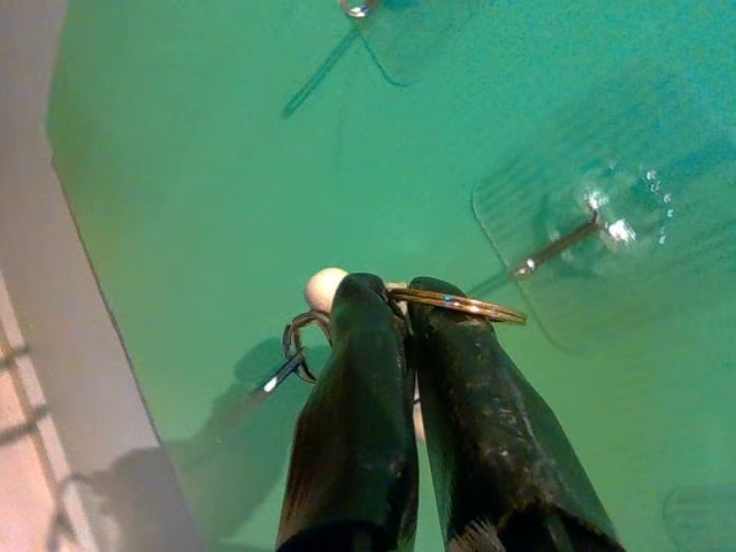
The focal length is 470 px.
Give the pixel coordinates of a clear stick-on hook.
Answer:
[574,231]

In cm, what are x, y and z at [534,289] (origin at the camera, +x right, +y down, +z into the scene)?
(5.0, 0.6, 14.0)

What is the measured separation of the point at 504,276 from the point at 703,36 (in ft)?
0.25

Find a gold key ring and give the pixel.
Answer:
[459,304]

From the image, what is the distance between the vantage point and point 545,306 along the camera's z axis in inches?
5.45

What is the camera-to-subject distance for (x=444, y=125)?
15.0cm

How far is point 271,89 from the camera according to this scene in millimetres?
200

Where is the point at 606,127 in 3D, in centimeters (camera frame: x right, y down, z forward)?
(6.2, -3.7, 12.0)

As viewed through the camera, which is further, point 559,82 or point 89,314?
point 89,314

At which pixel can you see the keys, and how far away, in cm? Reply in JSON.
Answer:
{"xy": [323, 289], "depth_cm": 12.7}

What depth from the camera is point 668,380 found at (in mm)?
122

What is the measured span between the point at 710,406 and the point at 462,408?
0.307ft

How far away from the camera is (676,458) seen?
125mm

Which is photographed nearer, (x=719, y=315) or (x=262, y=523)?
(x=719, y=315)

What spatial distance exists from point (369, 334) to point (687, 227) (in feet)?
0.29

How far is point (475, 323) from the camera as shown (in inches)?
3.05

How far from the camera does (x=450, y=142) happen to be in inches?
5.90

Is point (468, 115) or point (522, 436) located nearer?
point (522, 436)

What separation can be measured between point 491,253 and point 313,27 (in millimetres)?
111

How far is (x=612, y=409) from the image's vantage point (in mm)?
132
